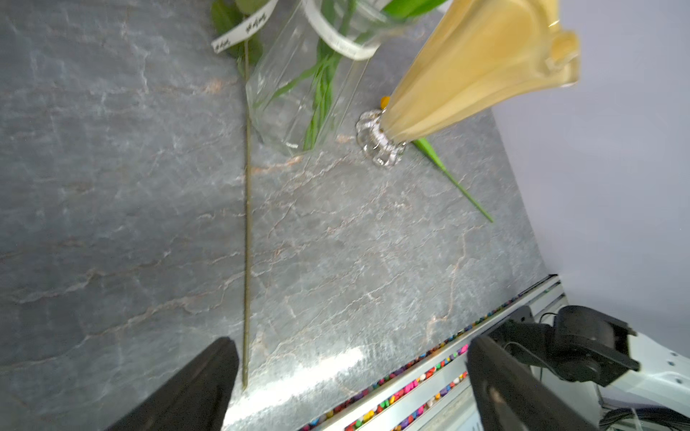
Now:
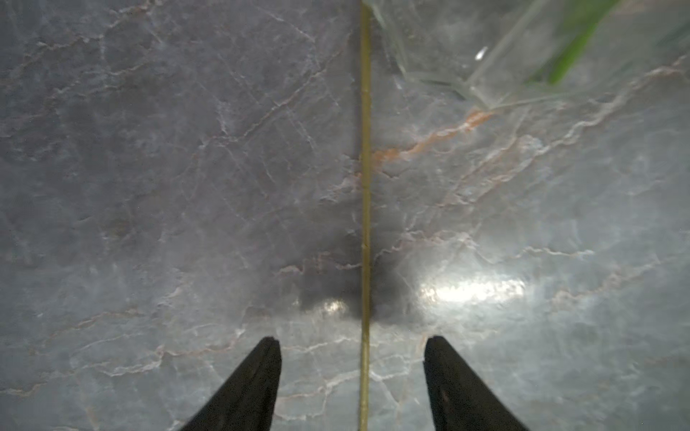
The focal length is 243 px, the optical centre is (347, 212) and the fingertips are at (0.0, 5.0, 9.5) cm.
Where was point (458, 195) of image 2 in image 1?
[286, 188]
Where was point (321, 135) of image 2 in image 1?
[227, 157]
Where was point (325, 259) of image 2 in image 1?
[227, 211]
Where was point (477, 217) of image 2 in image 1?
[294, 197]
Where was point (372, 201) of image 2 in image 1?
[251, 187]
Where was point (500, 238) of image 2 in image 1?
[304, 205]
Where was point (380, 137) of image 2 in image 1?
[254, 162]
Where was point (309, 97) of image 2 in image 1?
[222, 143]
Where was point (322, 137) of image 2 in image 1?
[227, 158]
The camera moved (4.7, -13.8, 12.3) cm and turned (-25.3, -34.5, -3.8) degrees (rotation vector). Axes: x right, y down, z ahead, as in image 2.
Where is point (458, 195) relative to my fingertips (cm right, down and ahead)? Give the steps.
Match in image 1: (286, 188)
Lens distortion: small
With the camera's turn undone = (286, 188) rotated by (25.3, 34.5, 3.8) degrees = (449, 59)
Shift in y = 59 - 195 = -136 px
Pixels from centre = 59 - 212 = -153 px
Depth = (focal length × move down - pixels from centre × move ahead) / shift = (243 × (-13.8) - (-153) × 12.3) / (-136) = (-3353.4 - (-1881.9)) / (-136) = -1471.5 / (-136) = 10.8 cm
Right of the camera = (x - centre x) × depth / focal length = (458 - 347) × 10.8 / 243 = 4.9 cm
Down from the camera = (y - centre y) × depth / focal length = (195 - 212) × 10.8 / 243 = -0.8 cm
Offset = (right, down, depth) - fingertips = (4.9, -0.8, 10.8) - (0.0, 5.0, 9.5) = (4.9, -5.8, 1.3) cm
Between the fingers? no
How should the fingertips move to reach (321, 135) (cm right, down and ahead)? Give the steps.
Match in image 1: (227, 157)
Lens distortion: small
With the camera's turn undone = (227, 157) rotated by (25.3, 34.5, 3.8) degrees = (384, 29)
Shift in y = 29 - 135 = -106 px
Pixels from centre = 29 - 212 = -183 px
Depth = (focal length × move down - pixels from centre × move ahead) / shift = (243 × (-13.8) - (-183) × 12.3) / (-106) = (-3353.4 - (-2250.9)) / (-106) = -1102.5 / (-106) = 10.4 cm
Right of the camera ≈ -1.1 cm
Down from the camera ≈ -3.1 cm
Offset = (right, down, depth) - fingertips = (-1.1, -3.1, 10.4) - (0.0, 5.0, 9.5) = (-1.1, -8.1, 0.9) cm
Between the fingers? no
